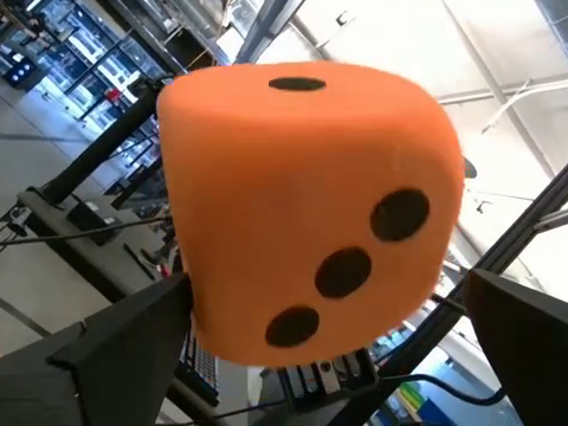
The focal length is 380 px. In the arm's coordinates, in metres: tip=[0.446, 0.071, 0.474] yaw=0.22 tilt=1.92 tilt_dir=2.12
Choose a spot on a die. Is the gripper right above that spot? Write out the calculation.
Die: at (311, 202)
Where the gripper would land: (290, 324)
Offset right in the picture: about -0.017 m, after correcting for the viewing angle (in raw pixels, the point is right of the landing spot)
Offset up in the picture: about -0.024 m, after correcting for the viewing angle (in raw pixels, the point is above the landing spot)
Picture right, in the arm's axes = (cos(yaw), sin(yaw)) = (cos(0.22), sin(0.22)) = (0.976, 0.218)
Picture up, in the arm's axes = (-sin(yaw), cos(yaw)) = (-0.218, 0.976)
Move = offset right * picture right + offset up * picture up = -0.017 * (0.976, 0.218) + (-0.024) * (-0.218, 0.976) = (-0.011, -0.027) m
Goal = tip + move = (0.446, 0.071) + (-0.011, -0.027) = (0.435, 0.044) m
Length of the move = sqrt((-0.011)^2 + (-0.027)^2) = 0.029 m
Lined up (within 0.02 m)? 0.029 >= 0.02, so no
